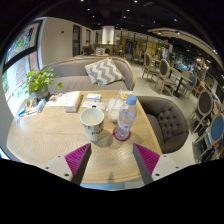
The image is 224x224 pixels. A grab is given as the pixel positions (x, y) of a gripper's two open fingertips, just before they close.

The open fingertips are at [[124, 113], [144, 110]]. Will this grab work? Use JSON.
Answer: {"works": false, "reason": "misses"}

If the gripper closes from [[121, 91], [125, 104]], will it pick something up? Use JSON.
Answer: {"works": false, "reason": "finger_hits_object"}

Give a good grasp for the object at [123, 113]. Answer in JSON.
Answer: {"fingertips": [[123, 98], [138, 111]]}

